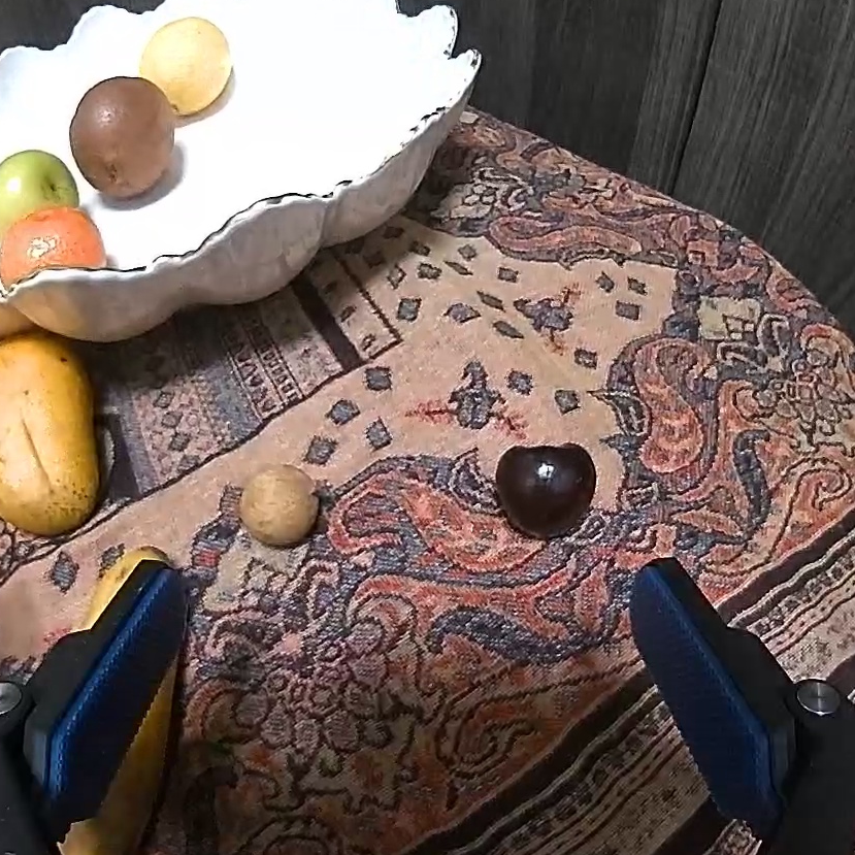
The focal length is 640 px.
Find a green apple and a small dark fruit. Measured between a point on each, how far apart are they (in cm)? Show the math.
Green apple: at (33, 179), depth ~ 22.8 cm
Small dark fruit: at (543, 487), depth ~ 16.9 cm
Offset across the image ~ 22.8 cm
Depth offset = 22.8 - 16.9 = 5.9 cm
Distance = sqrt(offset across the image**2 + depth offset**2) = sqrt(22.8**2 + 5.9**2) = 23.6 cm
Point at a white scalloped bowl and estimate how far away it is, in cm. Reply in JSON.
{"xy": [342, 100], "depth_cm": 30.6}
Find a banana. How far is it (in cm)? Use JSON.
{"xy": [101, 845], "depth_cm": 10.9}
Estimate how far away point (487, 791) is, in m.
0.133
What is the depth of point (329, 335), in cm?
22.8
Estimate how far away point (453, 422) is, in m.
0.204
